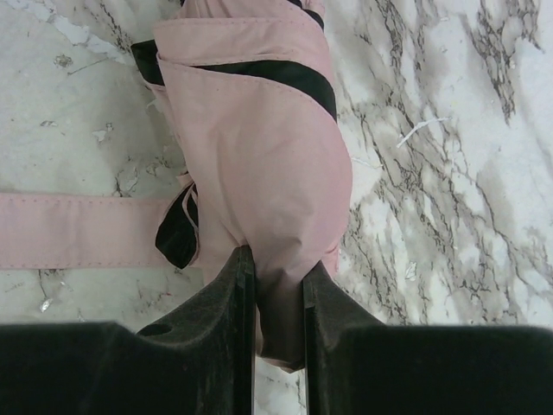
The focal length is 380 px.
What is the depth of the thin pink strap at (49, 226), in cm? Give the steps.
Real size ≈ 2.9 cm
Endpoints: (49, 195), (49, 268)
Size in pixels = 268 - 195 = 73 px
Distance from the camera = focal length × real size / size in pixels = 380 × 2.9 / 73 = 15.1 cm
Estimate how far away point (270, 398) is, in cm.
19.0
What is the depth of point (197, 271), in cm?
17.2
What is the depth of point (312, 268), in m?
0.118
